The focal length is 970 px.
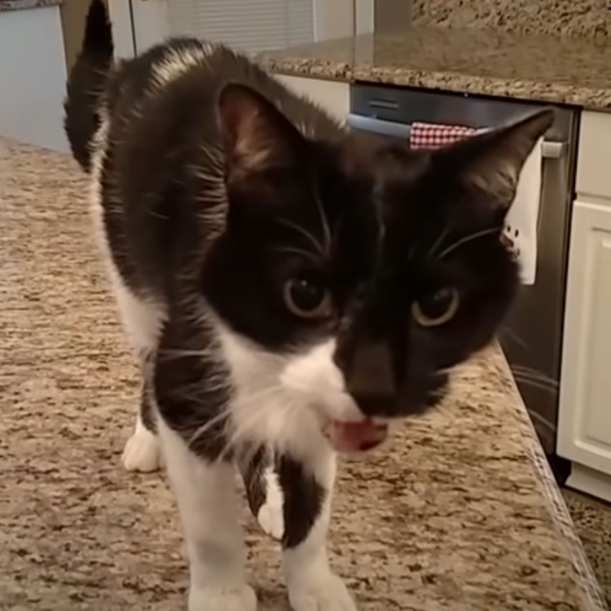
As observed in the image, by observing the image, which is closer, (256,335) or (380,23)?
(256,335)

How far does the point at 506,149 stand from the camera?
688mm

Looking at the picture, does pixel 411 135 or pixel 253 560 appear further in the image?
pixel 411 135

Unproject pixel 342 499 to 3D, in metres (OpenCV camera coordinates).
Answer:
(0.03, 0.17, 0.86)

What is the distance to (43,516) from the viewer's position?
32.1 inches

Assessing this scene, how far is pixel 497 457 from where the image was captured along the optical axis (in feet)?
2.91

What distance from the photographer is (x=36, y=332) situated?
1.14 m

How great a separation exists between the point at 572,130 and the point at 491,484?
4.82 ft

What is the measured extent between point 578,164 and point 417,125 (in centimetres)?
38

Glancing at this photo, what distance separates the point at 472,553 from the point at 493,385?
272mm

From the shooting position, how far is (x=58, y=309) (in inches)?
46.7

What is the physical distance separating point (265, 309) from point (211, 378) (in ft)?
0.28

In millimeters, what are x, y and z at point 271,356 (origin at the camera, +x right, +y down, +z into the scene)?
(-25, 37, 705)

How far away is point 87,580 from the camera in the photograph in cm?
74

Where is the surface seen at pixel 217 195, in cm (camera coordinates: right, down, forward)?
(-7, -9, 78)

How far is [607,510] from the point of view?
2.49m

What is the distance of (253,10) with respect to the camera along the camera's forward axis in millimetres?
3674

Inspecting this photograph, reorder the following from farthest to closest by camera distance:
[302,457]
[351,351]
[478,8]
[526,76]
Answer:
[478,8]
[526,76]
[302,457]
[351,351]

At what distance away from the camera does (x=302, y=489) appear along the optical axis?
2.65 feet

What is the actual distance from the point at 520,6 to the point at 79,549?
2.64 metres

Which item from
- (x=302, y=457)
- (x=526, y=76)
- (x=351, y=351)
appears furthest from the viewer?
(x=526, y=76)

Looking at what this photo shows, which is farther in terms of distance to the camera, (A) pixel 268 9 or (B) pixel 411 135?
(A) pixel 268 9

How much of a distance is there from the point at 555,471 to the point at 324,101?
118 centimetres
